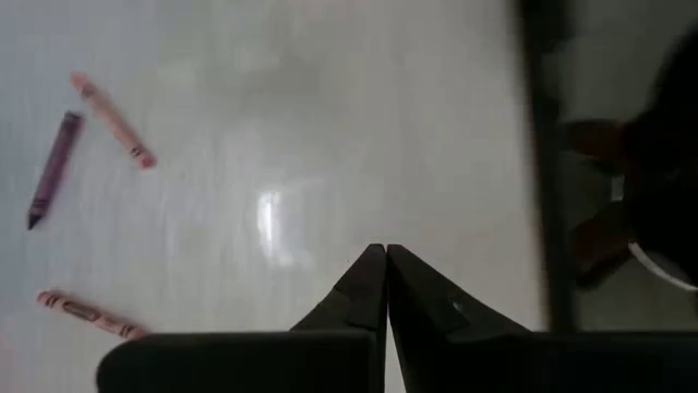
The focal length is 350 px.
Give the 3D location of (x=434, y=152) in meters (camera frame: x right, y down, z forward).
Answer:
(0.058, -0.034, 0.248)

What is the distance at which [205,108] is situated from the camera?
256mm

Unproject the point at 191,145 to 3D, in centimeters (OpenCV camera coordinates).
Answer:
(-11.7, -4.0, 25.6)

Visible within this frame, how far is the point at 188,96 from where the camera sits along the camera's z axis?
257 mm

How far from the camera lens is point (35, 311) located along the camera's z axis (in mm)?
257

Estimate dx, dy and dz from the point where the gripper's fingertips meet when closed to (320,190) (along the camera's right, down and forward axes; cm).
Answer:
(-3.3, -2.7, 14.1)

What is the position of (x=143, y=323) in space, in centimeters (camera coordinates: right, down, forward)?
(-14.9, 8.8, 25.1)

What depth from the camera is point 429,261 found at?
0.243 m

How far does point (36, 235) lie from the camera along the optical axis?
0.260m

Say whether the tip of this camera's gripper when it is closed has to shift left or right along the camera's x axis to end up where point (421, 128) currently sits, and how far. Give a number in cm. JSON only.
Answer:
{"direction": "right", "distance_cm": 3.9}

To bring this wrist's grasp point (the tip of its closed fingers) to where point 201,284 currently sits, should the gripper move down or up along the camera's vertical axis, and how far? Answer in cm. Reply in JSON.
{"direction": "down", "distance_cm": 4.0}

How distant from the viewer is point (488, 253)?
0.239 metres

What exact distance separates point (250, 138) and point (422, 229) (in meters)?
0.139

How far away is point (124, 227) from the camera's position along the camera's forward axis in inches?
10.09

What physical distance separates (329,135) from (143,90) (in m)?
0.143

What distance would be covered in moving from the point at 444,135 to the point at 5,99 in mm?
328

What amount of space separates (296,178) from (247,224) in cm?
4.8

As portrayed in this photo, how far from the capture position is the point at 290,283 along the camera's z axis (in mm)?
248

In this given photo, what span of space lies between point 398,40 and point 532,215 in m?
0.155

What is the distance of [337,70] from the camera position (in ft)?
0.830

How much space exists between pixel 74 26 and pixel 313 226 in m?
0.235

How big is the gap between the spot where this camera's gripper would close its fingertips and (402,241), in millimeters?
139
